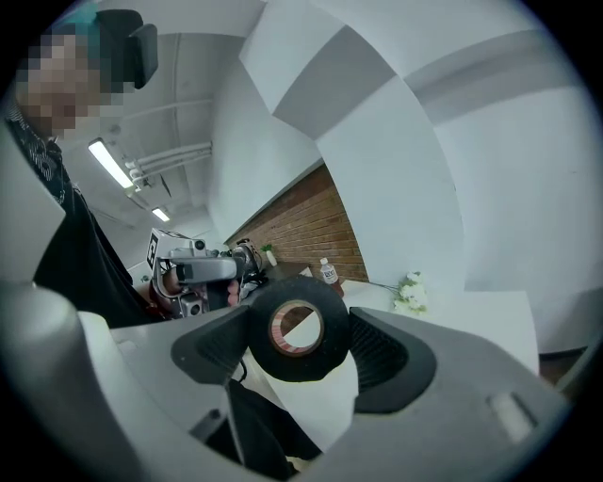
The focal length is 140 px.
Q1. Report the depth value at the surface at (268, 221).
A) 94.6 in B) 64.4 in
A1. B

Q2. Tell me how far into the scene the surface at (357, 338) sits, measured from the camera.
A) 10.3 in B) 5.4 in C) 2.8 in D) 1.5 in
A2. C

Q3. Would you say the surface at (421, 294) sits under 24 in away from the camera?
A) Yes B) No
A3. A

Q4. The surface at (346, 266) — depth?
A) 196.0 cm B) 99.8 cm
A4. B

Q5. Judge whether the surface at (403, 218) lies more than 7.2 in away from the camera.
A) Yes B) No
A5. A

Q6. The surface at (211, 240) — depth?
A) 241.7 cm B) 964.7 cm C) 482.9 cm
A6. C

